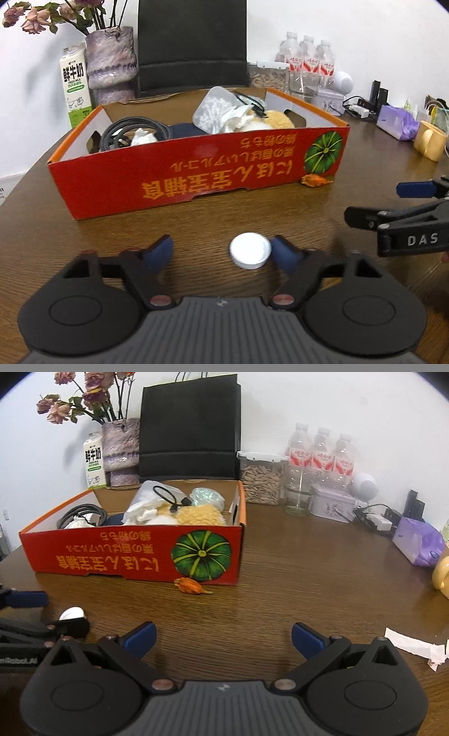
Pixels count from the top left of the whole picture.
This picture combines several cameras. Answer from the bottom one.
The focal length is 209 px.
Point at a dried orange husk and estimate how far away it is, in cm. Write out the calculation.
Location: (191, 586)
Edges: (174, 583), (205, 589)
Apparent size = sqrt((205 - 174)^2 + (589 - 583)^2) = 32 px
Real size: about 3.4 cm
Distance = focal length * real size / apparent size = 209 * 3.4 / 32 = 22.2 cm
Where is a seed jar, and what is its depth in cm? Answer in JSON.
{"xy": [262, 480], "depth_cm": 44.5}
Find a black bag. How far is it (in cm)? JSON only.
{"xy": [190, 427], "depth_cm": 39.7}
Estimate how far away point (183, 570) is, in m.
0.213
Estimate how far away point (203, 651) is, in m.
0.159
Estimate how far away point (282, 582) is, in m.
0.235
